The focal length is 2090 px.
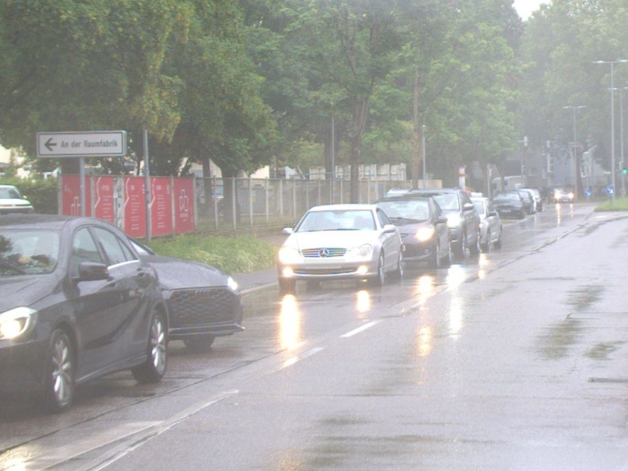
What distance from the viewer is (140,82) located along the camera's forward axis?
36.1 m

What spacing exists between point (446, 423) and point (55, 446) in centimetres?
264

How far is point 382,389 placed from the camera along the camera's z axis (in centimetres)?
1728

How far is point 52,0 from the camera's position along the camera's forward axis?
1320 inches

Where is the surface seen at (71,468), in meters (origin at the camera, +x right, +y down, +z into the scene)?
(-1.41, 1.35, 12.23)

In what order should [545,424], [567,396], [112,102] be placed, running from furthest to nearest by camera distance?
1. [112,102]
2. [567,396]
3. [545,424]

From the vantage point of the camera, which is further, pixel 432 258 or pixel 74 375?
pixel 432 258

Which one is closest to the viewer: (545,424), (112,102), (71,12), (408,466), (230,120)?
(408,466)

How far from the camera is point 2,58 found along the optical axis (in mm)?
32832

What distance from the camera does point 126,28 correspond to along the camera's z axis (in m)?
35.1

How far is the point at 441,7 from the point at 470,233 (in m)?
10.9

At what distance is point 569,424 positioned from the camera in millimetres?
14254

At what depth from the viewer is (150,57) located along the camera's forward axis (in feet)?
120

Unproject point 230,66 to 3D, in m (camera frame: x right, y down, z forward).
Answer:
(-2.13, -4.28, 53.53)

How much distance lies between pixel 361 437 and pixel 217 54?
39516mm

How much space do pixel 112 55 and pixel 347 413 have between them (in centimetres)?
2242

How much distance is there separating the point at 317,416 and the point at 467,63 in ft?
177

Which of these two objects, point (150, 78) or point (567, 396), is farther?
point (150, 78)

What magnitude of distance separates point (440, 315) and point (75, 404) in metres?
12.6

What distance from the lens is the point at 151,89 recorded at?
3793cm

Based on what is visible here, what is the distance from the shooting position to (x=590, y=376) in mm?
18195

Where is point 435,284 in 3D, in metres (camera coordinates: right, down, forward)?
(1.99, 0.80, 34.38)

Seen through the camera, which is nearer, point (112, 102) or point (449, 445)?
point (449, 445)
